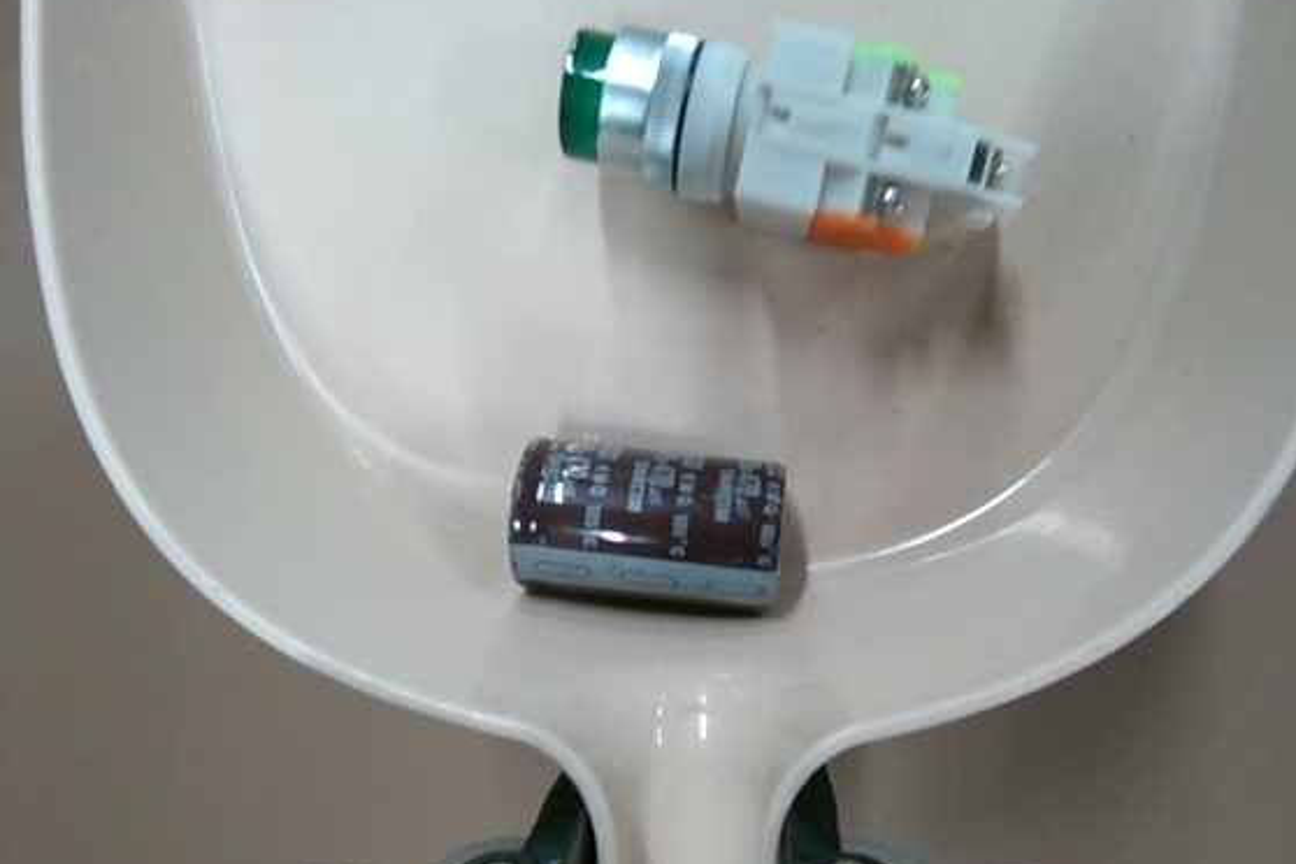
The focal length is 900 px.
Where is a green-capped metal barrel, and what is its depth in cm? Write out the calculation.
Position in the image: (632, 105)
Edges: (611, 171), (638, 30)
Size in the image = √((638 − 611)² + (171 − 30)²) = 144 px
Actual size ≈ 2.7 cm
Depth = focal length × actual size / size in the image = 900 × 2.7 / 144 = 16.9 cm
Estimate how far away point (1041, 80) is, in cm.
19.2
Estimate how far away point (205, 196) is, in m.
0.19
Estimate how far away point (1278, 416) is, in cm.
15.7
